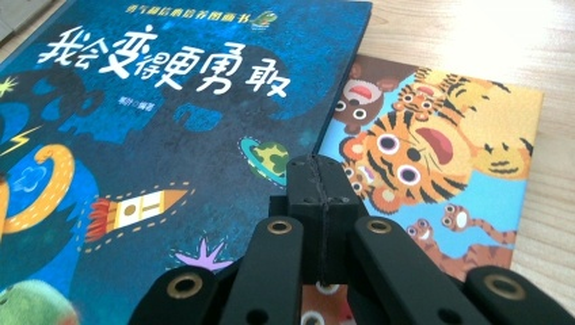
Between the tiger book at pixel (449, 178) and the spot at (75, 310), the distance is 5.0 inches.
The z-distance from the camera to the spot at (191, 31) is 6.7 inches.
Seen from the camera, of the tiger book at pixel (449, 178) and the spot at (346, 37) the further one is the spot at (346, 37).
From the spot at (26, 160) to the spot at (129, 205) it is 2.5 inches.
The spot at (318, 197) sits 2.9 inches from the camera.
